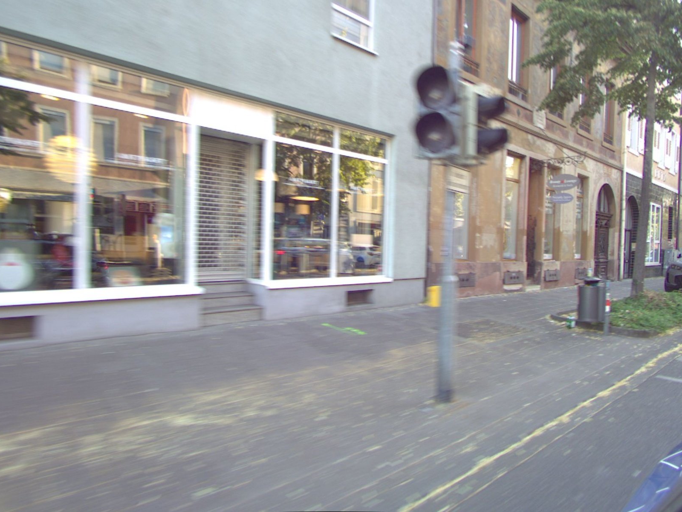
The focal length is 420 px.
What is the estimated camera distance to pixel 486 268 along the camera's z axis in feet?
35.8

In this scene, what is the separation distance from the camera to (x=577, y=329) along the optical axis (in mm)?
7363

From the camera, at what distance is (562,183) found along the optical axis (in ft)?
39.8

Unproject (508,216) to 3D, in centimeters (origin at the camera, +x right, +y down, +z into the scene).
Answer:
(495, -113, 1261)

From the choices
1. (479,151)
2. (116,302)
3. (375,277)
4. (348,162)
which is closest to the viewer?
(479,151)

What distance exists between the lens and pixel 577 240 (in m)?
15.2

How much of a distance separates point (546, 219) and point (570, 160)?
2.56 m

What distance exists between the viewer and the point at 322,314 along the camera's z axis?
7.13 metres

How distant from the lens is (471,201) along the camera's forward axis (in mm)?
10705

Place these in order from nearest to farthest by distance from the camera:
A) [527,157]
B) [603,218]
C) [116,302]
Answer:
[116,302] < [527,157] < [603,218]

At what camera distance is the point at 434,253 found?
9.51 metres

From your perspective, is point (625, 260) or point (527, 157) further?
point (625, 260)

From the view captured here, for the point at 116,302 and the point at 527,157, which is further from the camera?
the point at 527,157

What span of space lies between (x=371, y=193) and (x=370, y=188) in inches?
11.9

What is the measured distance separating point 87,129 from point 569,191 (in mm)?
11782

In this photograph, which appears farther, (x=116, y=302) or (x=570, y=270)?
(x=570, y=270)

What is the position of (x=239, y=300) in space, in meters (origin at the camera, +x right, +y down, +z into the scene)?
(-1.61, 0.68, 6.66)

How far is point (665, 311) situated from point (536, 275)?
4.38m

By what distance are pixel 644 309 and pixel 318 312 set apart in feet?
19.5

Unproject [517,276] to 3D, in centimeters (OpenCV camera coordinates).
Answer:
(497, 56, 1204)

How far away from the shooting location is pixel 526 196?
12.3 meters

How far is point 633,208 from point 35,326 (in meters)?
22.5

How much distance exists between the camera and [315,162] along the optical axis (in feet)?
37.4
